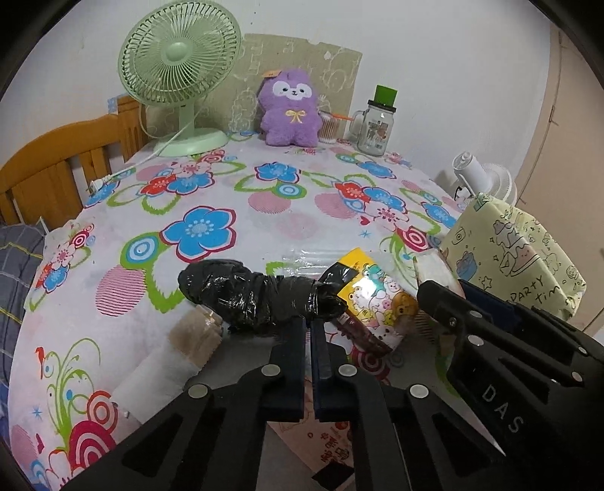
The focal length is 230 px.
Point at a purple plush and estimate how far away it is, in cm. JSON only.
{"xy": [288, 98], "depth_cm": 41.0}
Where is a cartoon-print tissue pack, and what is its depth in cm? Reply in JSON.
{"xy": [380, 311], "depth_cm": 15.4}
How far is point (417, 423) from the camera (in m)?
0.050
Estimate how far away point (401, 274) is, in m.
0.223
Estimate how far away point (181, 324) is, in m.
0.136
